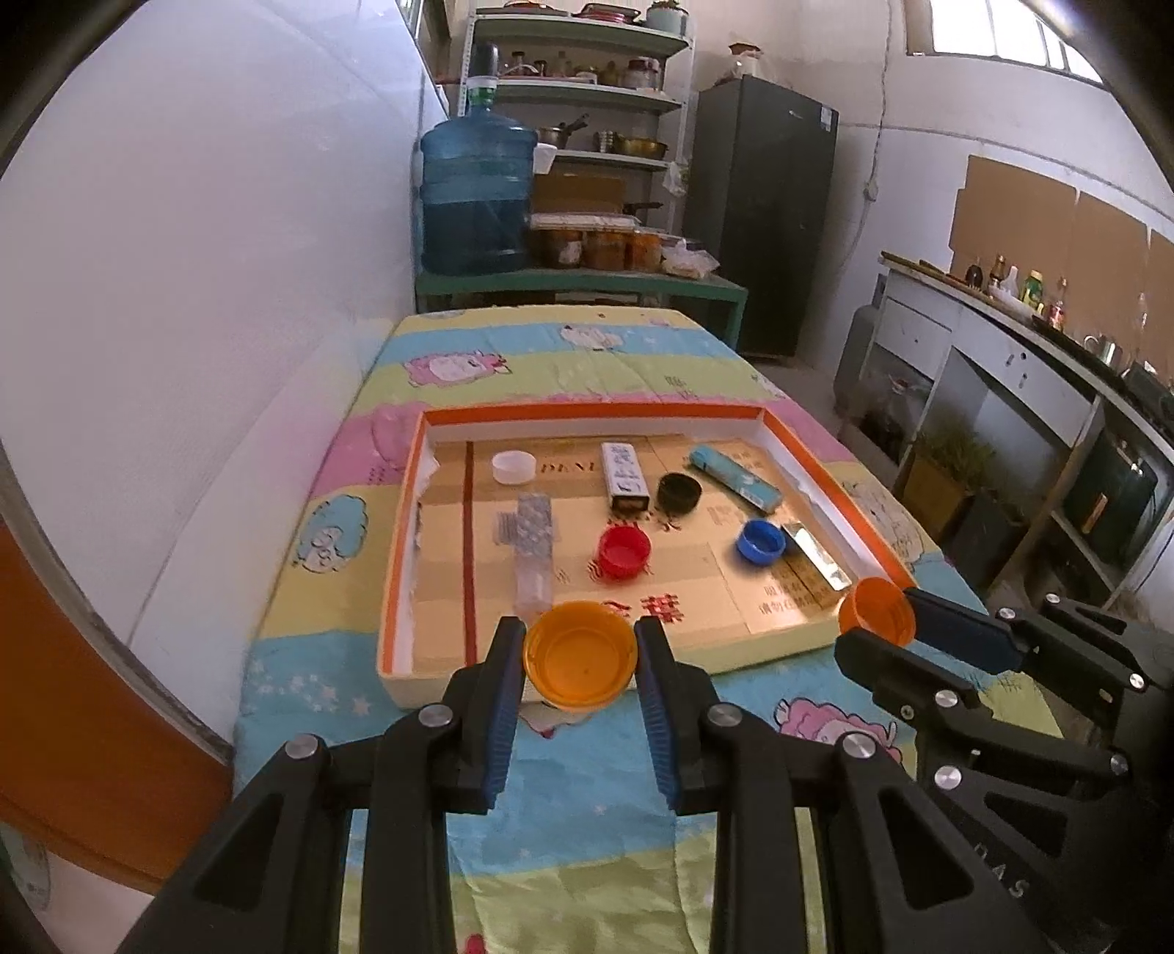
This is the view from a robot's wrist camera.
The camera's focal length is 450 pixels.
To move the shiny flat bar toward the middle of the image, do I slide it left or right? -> left
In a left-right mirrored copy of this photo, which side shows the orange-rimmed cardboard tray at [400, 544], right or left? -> right
